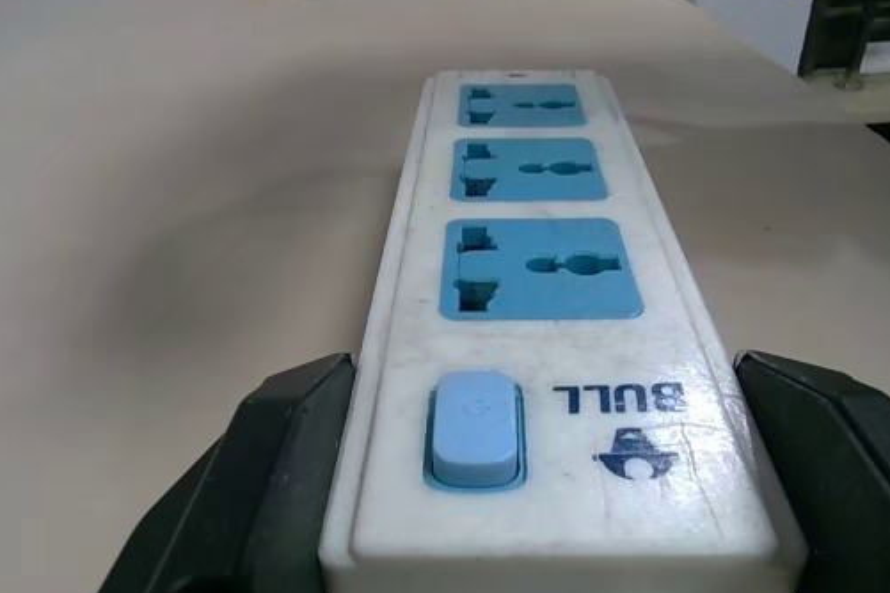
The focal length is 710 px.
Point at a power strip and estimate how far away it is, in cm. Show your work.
Pixel: (560, 411)
Edges: (361, 364), (765, 452)
Span in the image = √((765 − 361)² + (452 − 364)²) = 413 px
Physical span ≈ 5.6 cm
Distance from the camera = focal length × physical span / span in the image = 710 × 5.6 / 413 = 9.6 cm
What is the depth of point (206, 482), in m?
0.071
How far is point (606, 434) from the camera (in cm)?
8.6
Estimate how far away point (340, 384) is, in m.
0.095
